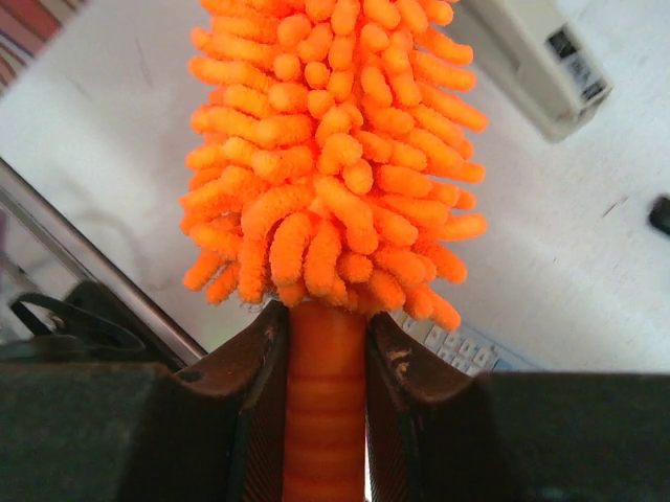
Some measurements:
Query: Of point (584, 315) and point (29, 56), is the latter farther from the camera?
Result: yep
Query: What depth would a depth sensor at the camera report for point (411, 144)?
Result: roughly 11.3 cm
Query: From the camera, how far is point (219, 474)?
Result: roughly 5.7 cm
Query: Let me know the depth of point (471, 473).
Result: roughly 4.4 cm
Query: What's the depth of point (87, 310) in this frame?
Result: roughly 25.3 cm
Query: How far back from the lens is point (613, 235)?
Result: roughly 23.4 cm
